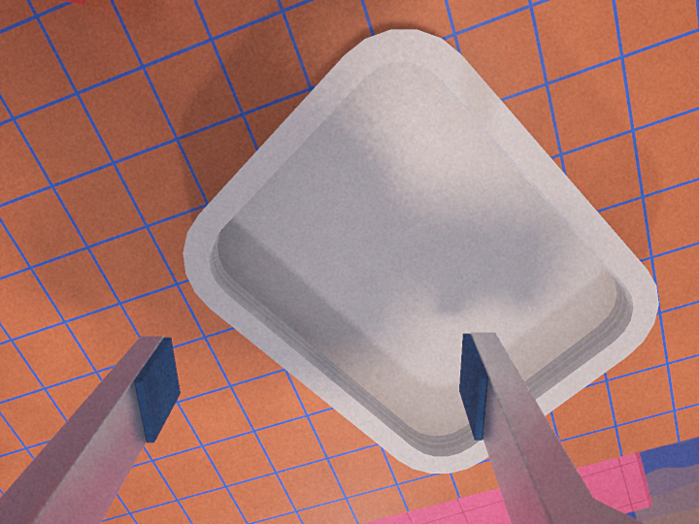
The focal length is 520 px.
how far r the fingers from the tray seen at (416, 251)
Report lengths in cm. 4.4 cm
Lining up with the spot at pixel (421, 272) — what's the left/right and up/down move for the gripper? Report lengths in cm. Right: 2.7 cm, up: 0.9 cm
What would it take, sideways and vertically, for the arm to point at the spot at pixel (551, 92)? Report lengths in cm. Right: 5.8 cm, up: 5.7 cm
How far is the spot at pixel (89, 331) from the end effector fingertips? Report lengths in cm. 8.1 cm
What's the depth of the spot at pixel (421, 272) in this frame? Report lengths in cm. 14.5 cm
What is the remaining forward travel for the fingers to reach the spot at pixel (551, 92)? Report lengths in cm. 3.6 cm
